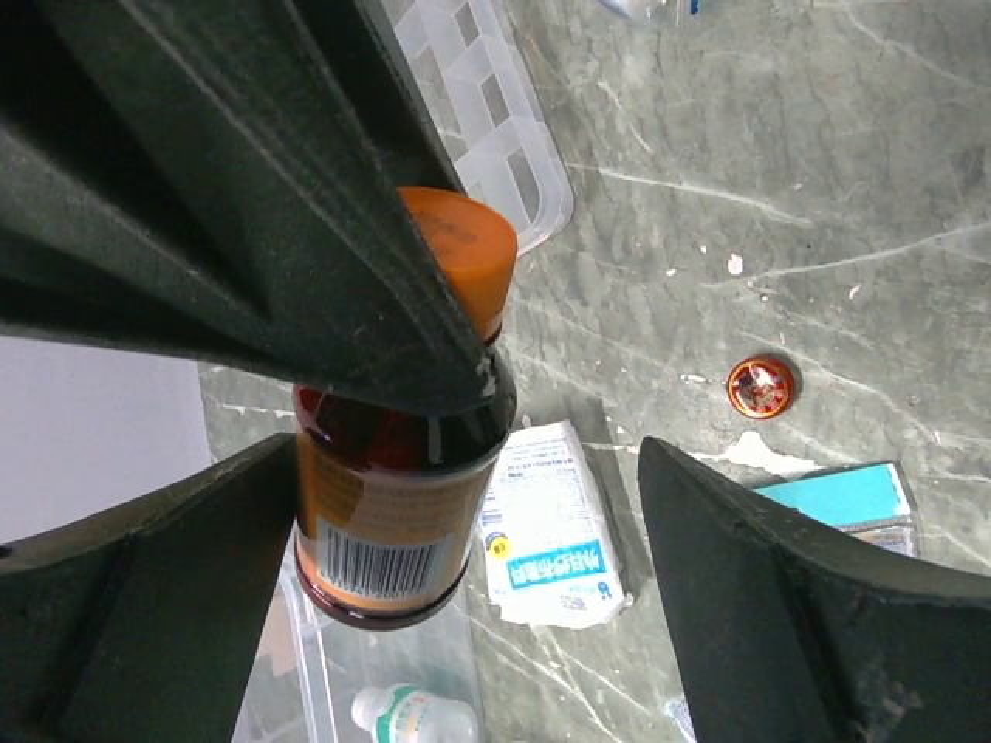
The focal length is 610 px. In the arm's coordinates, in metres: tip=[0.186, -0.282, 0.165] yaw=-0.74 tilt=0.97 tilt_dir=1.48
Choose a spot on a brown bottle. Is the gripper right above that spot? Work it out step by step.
Brown bottle: at (394, 480)
Going straight down, the gripper lands at: (499, 451)
Gap right in the picture ≈ 0.014 m (measured parallel to the ground, though from here the point appears left of the landing spot)
Gap up in the picture ≈ 0.006 m (measured parallel to the ground, though from here the point appears below the landing spot)
Picture right, in the arm's axes = (cos(yaw), sin(yaw)) = (cos(-0.74), sin(-0.74)) = (0.738, -0.674)
Picture up, in the arm's axes = (-sin(yaw), cos(yaw)) = (0.674, 0.738)
Move = gap right × picture right + gap up × picture up = 0.014 × (0.738, -0.674) + 0.006 × (0.674, 0.738) = (0.014, -0.005) m
Goal = tip + move = (0.186, -0.282) + (0.014, -0.005) = (0.200, -0.287) m
Distance to move = √(0.014² + (-0.005)²) = 0.015 m
Lined up (within 0.02 m)? 0.015 < 0.02, so yes
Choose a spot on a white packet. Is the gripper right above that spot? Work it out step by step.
White packet: at (552, 565)
Going straight down, the gripper lands at: (499, 451)
Gap right in the picture ≈ -0.084 m (measured parallel to the ground, though from here the point appears right of the landing spot)
Gap up in the picture ≈ -0.107 m
Picture right, in the arm's axes = (cos(yaw), sin(yaw)) = (cos(-0.74), sin(-0.74)) = (0.738, -0.674)
Picture up, in the arm's axes = (-sin(yaw), cos(yaw)) = (0.674, 0.738)
Move = gap right × picture right + gap up × picture up = -0.084 × (0.738, -0.674) + (-0.107) × (0.674, 0.738) = (-0.134, -0.022) m
Goal = tip + move = (0.186, -0.282) + (-0.134, -0.022) = (0.052, -0.304) m
Distance to move = √((-0.134)² + (-0.022)²) = 0.136 m
Lined up (within 0.02 m)? 0.136 ≥ 0.02, so no
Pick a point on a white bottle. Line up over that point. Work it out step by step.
White bottle: at (400, 712)
Going straight down, the gripper lands at: (499, 451)
Gap right in the picture ≈ -0.194 m
Gap up in the picture ≈ -0.241 m
Picture right, in the arm's axes = (cos(yaw), sin(yaw)) = (cos(-0.74), sin(-0.74)) = (0.738, -0.674)
Picture up, in the arm's axes = (-sin(yaw), cos(yaw)) = (0.674, 0.738)
Move = gap right × picture right + gap up × picture up = -0.194 × (0.738, -0.674) + (-0.241) × (0.674, 0.738) = (-0.306, -0.047) m
Goal = tip + move = (0.186, -0.282) + (-0.306, -0.047) = (-0.120, -0.329) m
Distance to move = √((-0.306)² + (-0.047)²) = 0.310 m
Lined up already (within 0.02 m)? 0.310 ≥ 0.02, so no
